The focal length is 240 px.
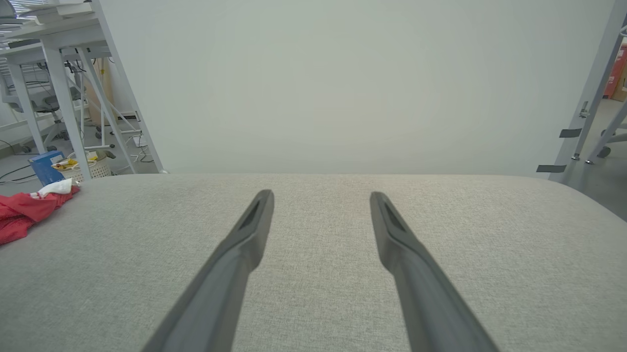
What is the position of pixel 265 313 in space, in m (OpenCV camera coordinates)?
(-0.045, 0.129, 0.225)

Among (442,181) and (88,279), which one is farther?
(442,181)

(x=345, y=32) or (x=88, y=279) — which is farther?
(x=345, y=32)

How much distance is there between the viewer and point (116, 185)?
507 mm

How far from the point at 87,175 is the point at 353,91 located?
1302 millimetres

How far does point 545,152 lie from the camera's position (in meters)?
0.578

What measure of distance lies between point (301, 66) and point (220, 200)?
15.32 inches

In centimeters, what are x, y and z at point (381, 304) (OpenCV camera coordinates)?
(6.3, 12.0, 22.4)

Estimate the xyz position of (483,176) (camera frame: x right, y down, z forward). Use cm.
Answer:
(32.5, 0.1, 45.8)

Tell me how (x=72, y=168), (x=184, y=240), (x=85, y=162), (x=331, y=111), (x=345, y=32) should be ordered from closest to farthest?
(x=184, y=240) < (x=345, y=32) < (x=331, y=111) < (x=85, y=162) < (x=72, y=168)

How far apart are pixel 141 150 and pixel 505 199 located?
230.4 cm

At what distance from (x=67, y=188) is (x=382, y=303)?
1.965 feet

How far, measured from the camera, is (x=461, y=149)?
616 mm

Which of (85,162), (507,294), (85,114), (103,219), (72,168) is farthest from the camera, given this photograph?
(85,114)

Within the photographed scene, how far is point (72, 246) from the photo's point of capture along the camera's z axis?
0.326 metres

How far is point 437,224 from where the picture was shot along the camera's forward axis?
1.038 feet

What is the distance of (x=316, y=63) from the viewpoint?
1.928 feet

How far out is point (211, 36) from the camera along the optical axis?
60.7 centimetres

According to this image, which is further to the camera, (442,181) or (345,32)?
(345,32)

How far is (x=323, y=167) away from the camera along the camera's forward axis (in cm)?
71.9

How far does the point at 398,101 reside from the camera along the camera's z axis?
0.591m

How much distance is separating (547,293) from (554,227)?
128mm

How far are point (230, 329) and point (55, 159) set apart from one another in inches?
80.64
